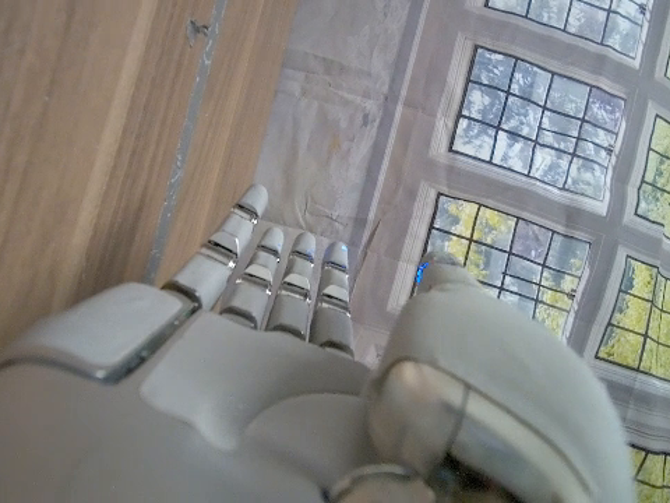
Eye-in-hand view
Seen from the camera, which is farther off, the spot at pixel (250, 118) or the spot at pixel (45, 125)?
The spot at pixel (250, 118).
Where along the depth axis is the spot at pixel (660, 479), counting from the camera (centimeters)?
57.6 cm.
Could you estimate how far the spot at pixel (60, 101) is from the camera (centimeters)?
11.4 cm.
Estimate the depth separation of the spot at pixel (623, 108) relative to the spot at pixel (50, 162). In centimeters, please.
45.7 cm.
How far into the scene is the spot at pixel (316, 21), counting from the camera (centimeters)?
52.6 cm.
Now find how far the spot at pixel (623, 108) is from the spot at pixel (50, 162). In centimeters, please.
76.6 cm.
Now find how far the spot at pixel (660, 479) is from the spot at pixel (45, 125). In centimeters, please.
90.7 cm.
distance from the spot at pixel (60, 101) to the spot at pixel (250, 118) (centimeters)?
30.9 cm.
